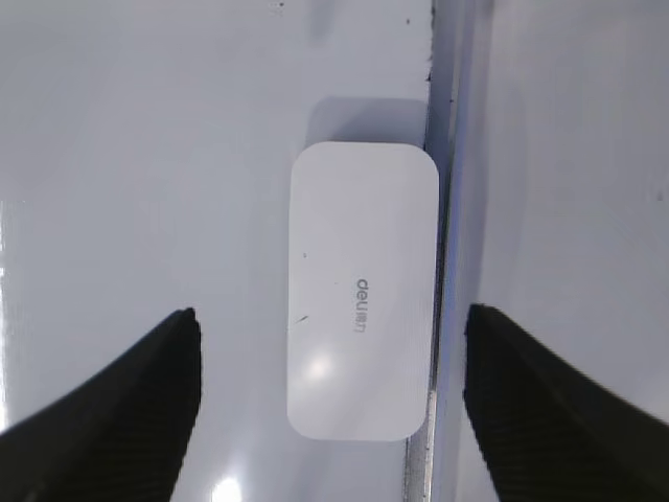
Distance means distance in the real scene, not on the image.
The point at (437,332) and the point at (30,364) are 20 cm apart.
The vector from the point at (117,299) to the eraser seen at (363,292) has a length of 12 cm.
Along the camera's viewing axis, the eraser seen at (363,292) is 22 cm out.
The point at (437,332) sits 25 cm from the camera.
